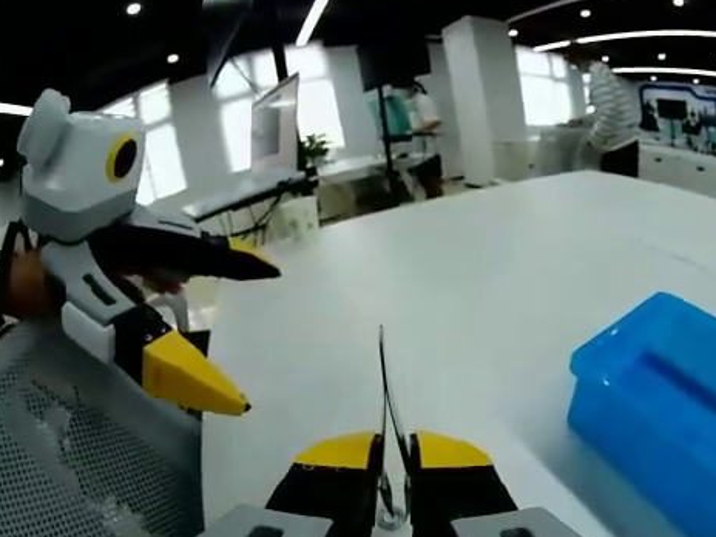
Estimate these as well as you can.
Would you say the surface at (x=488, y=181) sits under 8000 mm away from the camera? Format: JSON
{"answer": true}

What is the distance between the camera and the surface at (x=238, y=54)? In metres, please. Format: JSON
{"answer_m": 3.54}

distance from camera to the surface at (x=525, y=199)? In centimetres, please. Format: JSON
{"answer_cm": 62}

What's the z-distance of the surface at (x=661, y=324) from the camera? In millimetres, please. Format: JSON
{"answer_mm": 154}

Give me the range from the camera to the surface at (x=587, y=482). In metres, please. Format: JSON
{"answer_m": 0.11}

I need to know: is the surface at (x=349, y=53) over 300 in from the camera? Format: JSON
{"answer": false}

